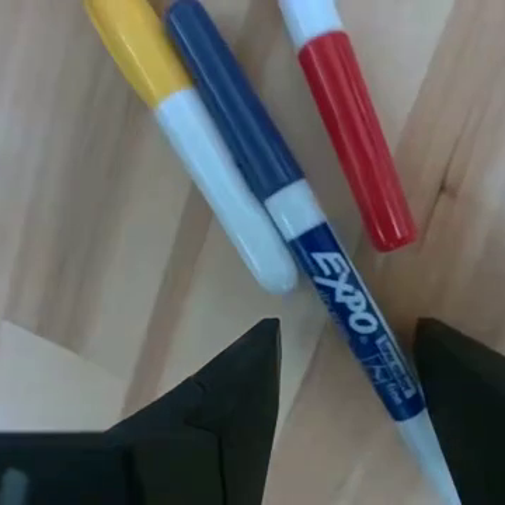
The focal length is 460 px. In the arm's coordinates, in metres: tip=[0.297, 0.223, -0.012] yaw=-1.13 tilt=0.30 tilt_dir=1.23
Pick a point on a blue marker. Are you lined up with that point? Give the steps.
Blue marker: at (305, 223)
Where the gripper would land: (349, 332)
Gap right in the picture ~ -0.009 m
Gap up in the picture ~ 0.026 m
Picture right, in the arm's axes = (cos(yaw), sin(yaw)) = (cos(-1.13), sin(-1.13)) = (0.427, -0.904)
Picture up, in the arm's axes = (-sin(yaw), cos(yaw)) = (0.904, 0.427)
Move = gap right * picture right + gap up * picture up = -0.009 * (0.427, -0.904) + 0.026 * (0.904, 0.427) = (0.020, 0.019) m
Goal = tip + move = (0.297, 0.223) + (0.020, 0.019) = (0.317, 0.242) m
Length of the move = sqrt(0.020**2 + 0.019**2) = 0.028 m
Lined up (within 0.02 m)? 0.028 >= 0.02, so no
